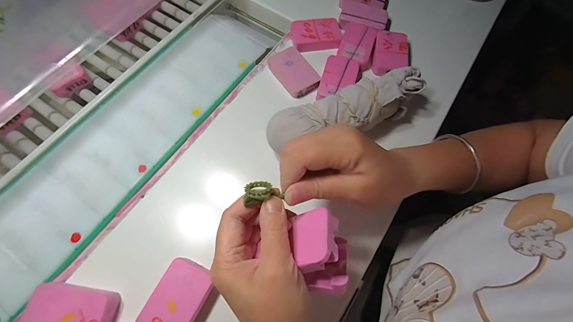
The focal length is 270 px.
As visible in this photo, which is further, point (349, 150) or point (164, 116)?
point (164, 116)

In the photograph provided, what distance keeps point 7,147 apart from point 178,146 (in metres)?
0.209

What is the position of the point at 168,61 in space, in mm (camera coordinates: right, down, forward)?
(-165, -138, 378)

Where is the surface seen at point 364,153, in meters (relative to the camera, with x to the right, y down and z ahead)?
(0.059, -0.005, 0.207)

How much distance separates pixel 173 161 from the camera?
0.336 metres

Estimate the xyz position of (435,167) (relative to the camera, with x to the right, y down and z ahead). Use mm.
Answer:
(137, 6, 249)

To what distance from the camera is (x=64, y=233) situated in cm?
29.1

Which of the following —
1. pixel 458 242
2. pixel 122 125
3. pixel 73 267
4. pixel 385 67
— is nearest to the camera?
pixel 458 242

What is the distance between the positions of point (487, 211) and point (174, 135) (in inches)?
13.40

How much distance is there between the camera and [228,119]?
2.578 ft

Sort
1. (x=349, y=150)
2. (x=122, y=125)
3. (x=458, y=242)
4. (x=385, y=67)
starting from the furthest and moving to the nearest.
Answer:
(x=385, y=67), (x=122, y=125), (x=458, y=242), (x=349, y=150)

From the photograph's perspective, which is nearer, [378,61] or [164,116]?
[164,116]

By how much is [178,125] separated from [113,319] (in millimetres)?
218

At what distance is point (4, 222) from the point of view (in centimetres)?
29.3

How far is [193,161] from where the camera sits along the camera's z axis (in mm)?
780

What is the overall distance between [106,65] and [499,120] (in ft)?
4.368

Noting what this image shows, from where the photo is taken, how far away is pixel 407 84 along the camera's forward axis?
32.7 centimetres

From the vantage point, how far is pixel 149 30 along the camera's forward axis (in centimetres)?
41.6

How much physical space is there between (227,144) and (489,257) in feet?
2.295

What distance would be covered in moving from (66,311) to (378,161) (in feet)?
1.016

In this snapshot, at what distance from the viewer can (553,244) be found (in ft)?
0.584

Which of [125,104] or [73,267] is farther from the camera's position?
[125,104]

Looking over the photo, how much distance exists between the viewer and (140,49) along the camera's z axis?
1.322 ft
